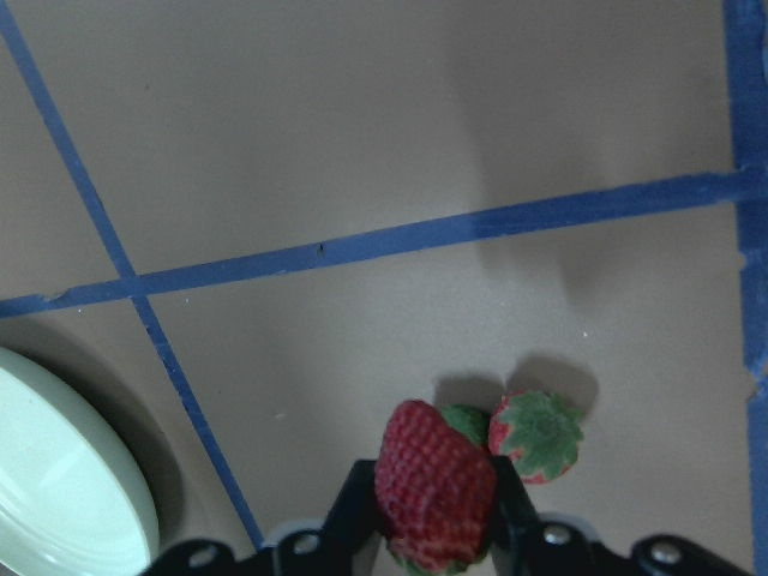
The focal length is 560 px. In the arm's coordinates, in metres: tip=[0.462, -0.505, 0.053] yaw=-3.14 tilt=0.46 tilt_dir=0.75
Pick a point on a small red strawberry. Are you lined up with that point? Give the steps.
Small red strawberry: pixel (436, 483)
Going straight down, the gripper lands at: (471, 382)
Error right in the image: about 0.009 m (measured in the arm's xy plane; from this camera angle, the point appears left of the landing spot)
Error up in the image: about 0.025 m (measured in the arm's xy plane; from this camera angle, the point appears below the landing spot)
Image right, in the arm's axes = (cos(yaw), sin(yaw)) = (cos(-3.14), sin(-3.14)) = (-1.000, -0.002)
Image up, in the arm's axes = (-sin(yaw), cos(yaw)) = (0.002, -1.000)
Move = error right * image right + error up * image up = 0.009 * (-1.000, -0.002) + 0.025 * (0.002, -1.000) = (-0.009, -0.025) m
New position = tip + move = (0.462, -0.505) + (-0.009, -0.025) = (0.453, -0.530) m
Distance to move = sqrt((-0.009)^2 + (-0.025)^2) = 0.027 m
Lined up (within 0.02 m)? 0.027 >= 0.02, so no
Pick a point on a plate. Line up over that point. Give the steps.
Plate: pixel (78, 515)
Going straight down, the gripper lands at: (471, 382)
Error right in the image: about -0.240 m
Error up in the image: about -0.144 m
Image right, in the arm's axes = (cos(yaw), sin(yaw)) = (cos(-3.14), sin(-3.14)) = (-1.000, -0.002)
Image up, in the arm's axes = (-sin(yaw), cos(yaw)) = (0.002, -1.000)
Move = error right * image right + error up * image up = -0.240 * (-1.000, -0.002) + (-0.144) * (0.002, -1.000) = (0.240, 0.144) m
New position = tip + move = (0.462, -0.505) + (0.240, 0.144) = (0.702, -0.361) m
Distance to move = sqrt(0.240^2 + 0.144^2) = 0.280 m
Lined up to begin with (within 0.02 m)? 0.280 >= 0.02, so no
